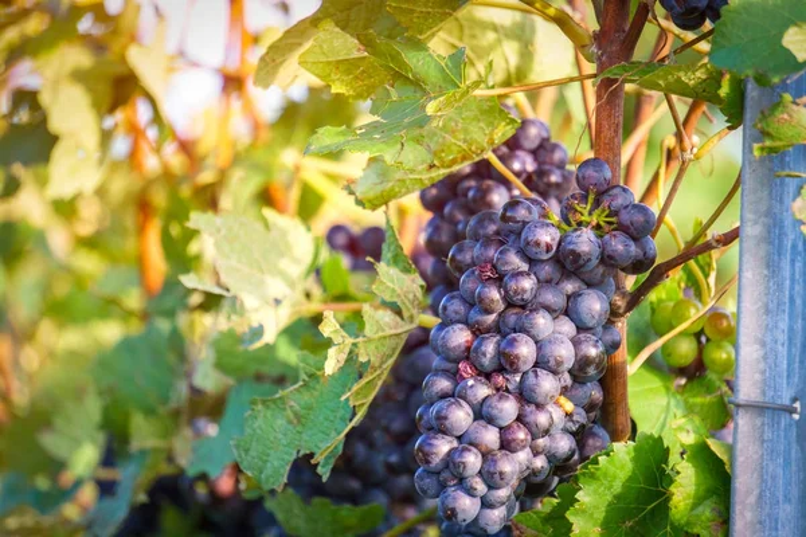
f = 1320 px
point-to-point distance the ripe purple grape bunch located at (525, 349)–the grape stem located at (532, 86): 4.4 inches
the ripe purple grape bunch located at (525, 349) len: 6.0 inches
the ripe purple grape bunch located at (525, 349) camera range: 19.2 inches
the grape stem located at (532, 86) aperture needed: 0.1 inches
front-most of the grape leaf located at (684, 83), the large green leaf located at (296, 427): The grape leaf
